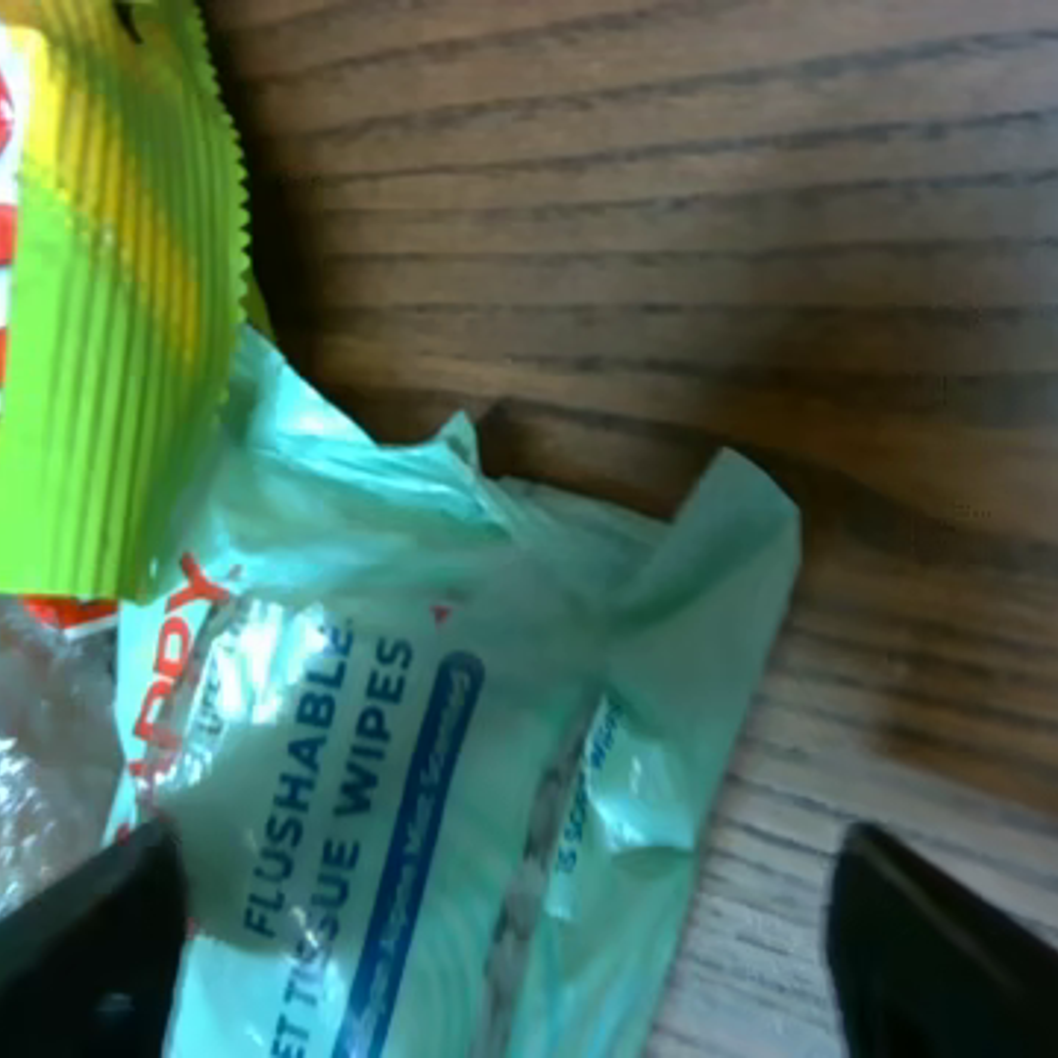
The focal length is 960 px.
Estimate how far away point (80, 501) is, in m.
0.092
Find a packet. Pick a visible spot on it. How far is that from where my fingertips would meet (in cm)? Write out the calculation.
Where the fingertips would meet: at (500, 875), depth ≈ 9.5 cm
Packet: at (442, 656), depth ≈ 9.7 cm
Forward = object depth − fingertip depth = 9.7 − 9.5 = 0.2 cm
Right of the fingertips ≈ -0.6 cm
Down from the fingertips ≈ -2.1 cm
Straight-line distance = √(forward² + right² + down²) = √(0.2² + (-0.6)² + (-2.1)²) = 2.2 cm
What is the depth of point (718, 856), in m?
0.122
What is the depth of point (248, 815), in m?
0.093
